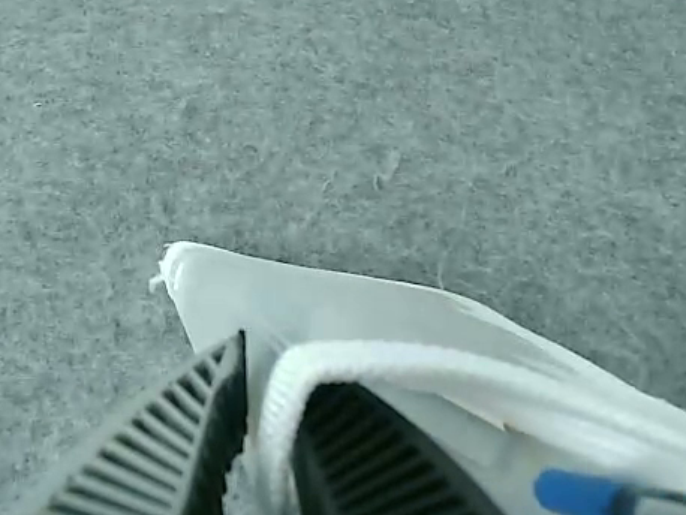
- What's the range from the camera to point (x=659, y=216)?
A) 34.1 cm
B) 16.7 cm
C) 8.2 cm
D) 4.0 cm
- A)
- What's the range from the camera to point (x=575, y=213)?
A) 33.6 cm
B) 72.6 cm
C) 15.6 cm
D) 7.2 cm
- A)
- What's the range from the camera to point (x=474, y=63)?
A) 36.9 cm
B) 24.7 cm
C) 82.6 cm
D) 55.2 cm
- A)
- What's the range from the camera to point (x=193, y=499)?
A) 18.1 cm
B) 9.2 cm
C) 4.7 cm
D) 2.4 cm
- B)
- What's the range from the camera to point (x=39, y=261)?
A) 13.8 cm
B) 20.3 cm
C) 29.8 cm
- C)
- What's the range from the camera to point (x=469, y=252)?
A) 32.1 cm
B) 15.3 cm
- A)
